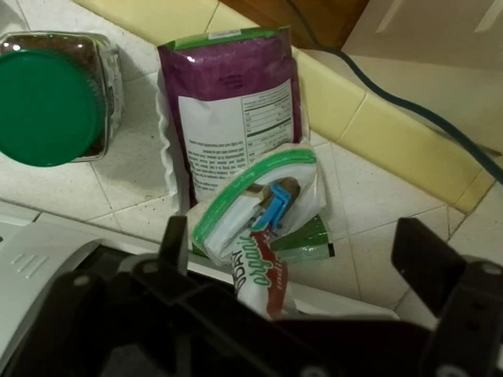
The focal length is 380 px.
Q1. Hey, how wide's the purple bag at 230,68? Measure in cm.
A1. 10 cm

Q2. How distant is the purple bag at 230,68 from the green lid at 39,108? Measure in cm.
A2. 13 cm

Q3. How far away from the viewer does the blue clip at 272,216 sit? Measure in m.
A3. 0.27 m

